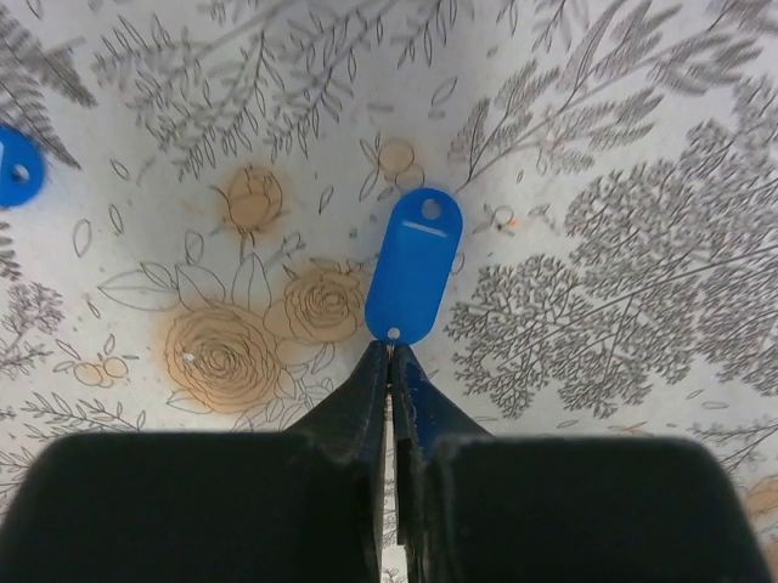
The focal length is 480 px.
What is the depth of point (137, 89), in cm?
13.1
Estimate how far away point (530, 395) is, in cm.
16.7
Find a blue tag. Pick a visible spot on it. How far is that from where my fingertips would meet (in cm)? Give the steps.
Where the fingertips would meet: pixel (391, 356), depth ~ 14.9 cm
Blue tag: pixel (426, 224), depth ~ 14.0 cm
Forward = object depth - fingertip depth = 14.0 - 14.9 = -0.9 cm
Right of the fingertips ~ 1.0 cm
Down from the fingertips ~ -4.0 cm
Total distance = sqrt(forward**2 + right**2 + down**2) = sqrt((-0.9)**2 + 1.0**2 + (-4.0)**2) = 4.2 cm
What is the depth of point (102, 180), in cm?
13.9
